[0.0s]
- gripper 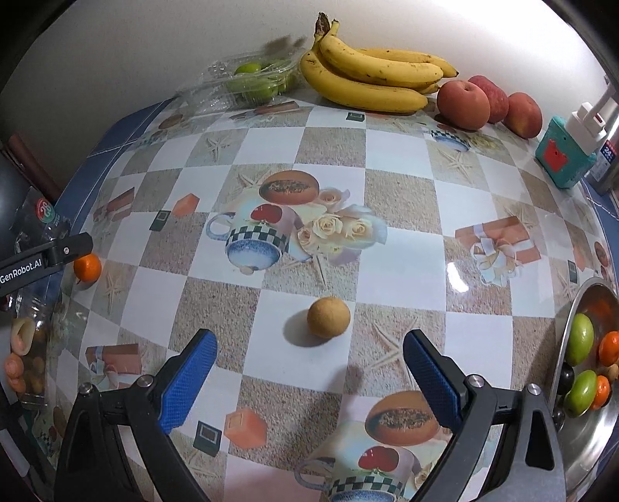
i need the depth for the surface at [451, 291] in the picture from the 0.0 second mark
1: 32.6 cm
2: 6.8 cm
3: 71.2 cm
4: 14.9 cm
4: 14.9 cm
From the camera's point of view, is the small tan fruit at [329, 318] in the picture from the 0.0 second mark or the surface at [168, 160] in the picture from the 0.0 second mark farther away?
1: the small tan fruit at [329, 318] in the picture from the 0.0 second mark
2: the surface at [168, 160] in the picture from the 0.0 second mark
2: the surface at [168, 160] in the picture from the 0.0 second mark
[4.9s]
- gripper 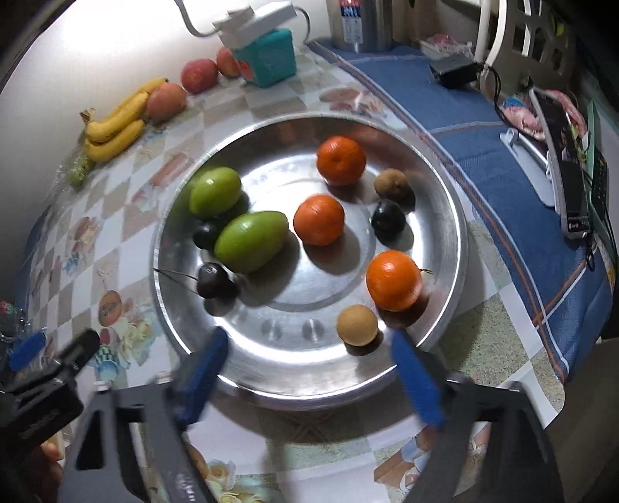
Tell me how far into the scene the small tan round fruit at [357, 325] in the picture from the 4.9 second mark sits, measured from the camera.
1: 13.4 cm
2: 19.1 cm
1: 13.4 cm
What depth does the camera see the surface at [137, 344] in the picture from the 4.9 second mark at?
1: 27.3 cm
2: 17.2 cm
2: 17.2 cm
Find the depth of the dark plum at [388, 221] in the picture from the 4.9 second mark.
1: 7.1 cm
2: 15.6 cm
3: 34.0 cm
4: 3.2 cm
2: 15.6 cm
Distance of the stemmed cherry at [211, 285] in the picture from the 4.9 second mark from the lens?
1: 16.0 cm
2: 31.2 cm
1: 16.0 cm
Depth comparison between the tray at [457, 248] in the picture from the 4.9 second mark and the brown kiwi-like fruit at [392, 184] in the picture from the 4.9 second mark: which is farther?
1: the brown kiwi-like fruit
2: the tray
1: the brown kiwi-like fruit
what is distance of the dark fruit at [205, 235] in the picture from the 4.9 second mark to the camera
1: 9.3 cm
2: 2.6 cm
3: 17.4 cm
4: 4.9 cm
3: 17.4 cm
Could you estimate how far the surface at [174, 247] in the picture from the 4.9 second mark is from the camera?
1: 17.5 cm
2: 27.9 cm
1: 17.5 cm
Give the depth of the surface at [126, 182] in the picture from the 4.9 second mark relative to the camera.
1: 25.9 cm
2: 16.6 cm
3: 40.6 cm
1: 25.9 cm
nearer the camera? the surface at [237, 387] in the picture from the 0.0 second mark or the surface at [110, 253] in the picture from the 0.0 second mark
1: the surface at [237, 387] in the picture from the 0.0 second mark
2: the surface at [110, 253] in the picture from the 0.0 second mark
1: the surface at [237, 387] in the picture from the 0.0 second mark
